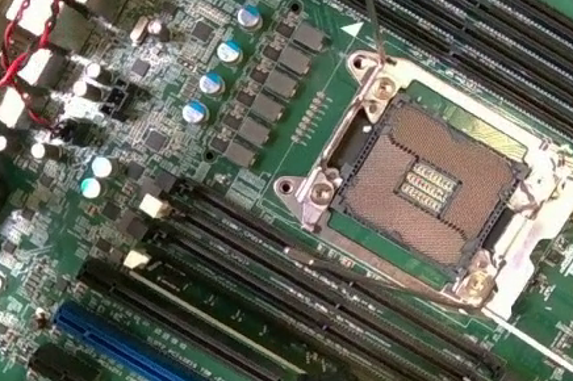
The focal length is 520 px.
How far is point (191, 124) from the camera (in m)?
0.204
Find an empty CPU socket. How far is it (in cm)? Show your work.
Position in the image: (426, 188)
Endpoints: (363, 147), (492, 226)
Size in pixels = √((492 − 363)² + (226 − 147)²) = 151 px
True size ≈ 5.9 cm
Distance = focal length × true size ÷ size in pixels = 520 × 5.9 ÷ 151 = 20.3 cm
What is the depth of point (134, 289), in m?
0.202
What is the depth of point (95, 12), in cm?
18.5
